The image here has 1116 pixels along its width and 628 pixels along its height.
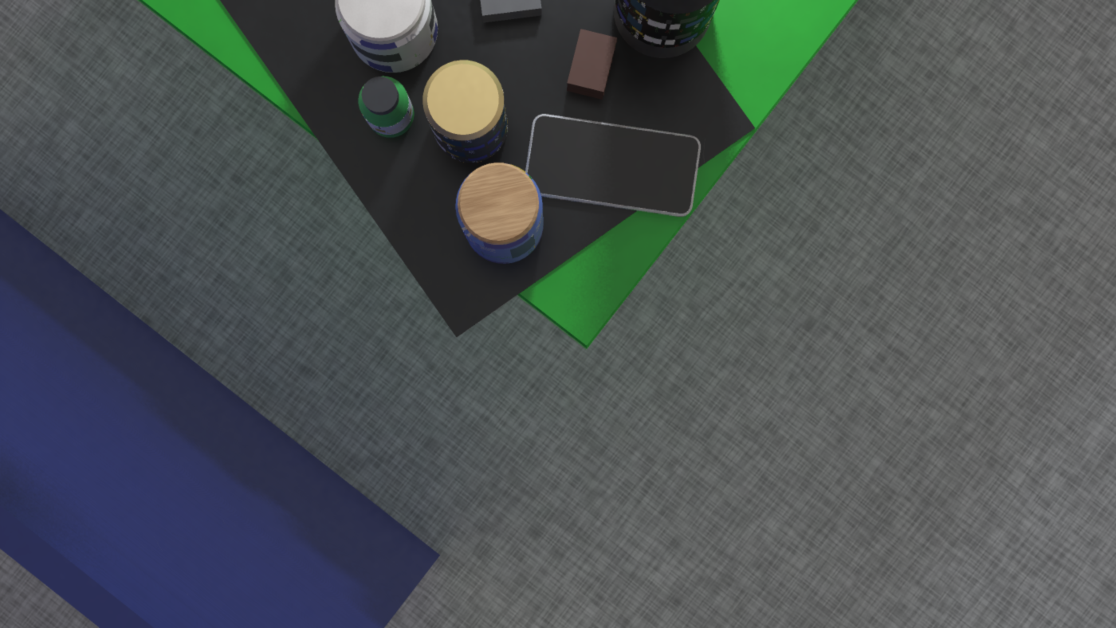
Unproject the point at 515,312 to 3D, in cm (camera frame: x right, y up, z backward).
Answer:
(-5.9, 0.3, -213.2)

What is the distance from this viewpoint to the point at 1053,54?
215.7cm

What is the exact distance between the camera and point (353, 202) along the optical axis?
214.1 cm

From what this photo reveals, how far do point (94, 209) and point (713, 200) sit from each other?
0.854 m

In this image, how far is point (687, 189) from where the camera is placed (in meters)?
1.368

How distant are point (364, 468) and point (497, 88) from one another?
97.0cm

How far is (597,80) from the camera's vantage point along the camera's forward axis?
1.348m

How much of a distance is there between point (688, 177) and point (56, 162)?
1.122m

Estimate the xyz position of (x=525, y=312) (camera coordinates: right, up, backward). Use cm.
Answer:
(-4.4, 0.2, -213.2)

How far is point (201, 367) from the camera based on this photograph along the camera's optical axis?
2.120 meters

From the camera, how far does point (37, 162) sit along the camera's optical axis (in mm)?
2143

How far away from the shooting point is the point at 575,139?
53.95 inches

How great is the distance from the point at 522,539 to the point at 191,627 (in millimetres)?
1148

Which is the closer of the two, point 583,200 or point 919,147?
point 583,200

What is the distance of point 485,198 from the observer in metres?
1.225

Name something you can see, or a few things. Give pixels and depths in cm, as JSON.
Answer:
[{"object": "can", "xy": [466, 111], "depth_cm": 125.7}, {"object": "phone", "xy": [613, 165], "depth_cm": 136.9}]

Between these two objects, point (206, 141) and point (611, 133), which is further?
point (206, 141)

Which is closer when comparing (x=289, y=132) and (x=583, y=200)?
(x=583, y=200)
